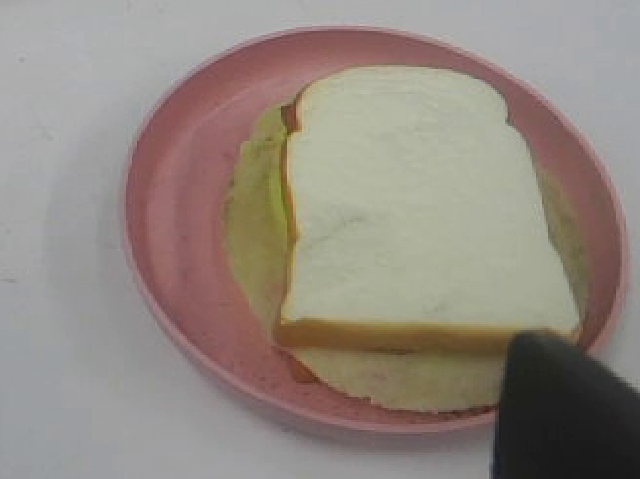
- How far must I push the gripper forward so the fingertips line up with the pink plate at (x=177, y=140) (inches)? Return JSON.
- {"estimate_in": 12.4}
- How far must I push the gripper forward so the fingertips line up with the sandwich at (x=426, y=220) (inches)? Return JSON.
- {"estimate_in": 9.3}
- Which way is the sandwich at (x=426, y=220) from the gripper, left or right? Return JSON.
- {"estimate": "right"}
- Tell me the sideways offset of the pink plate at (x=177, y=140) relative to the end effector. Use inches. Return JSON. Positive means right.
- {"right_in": -0.4}
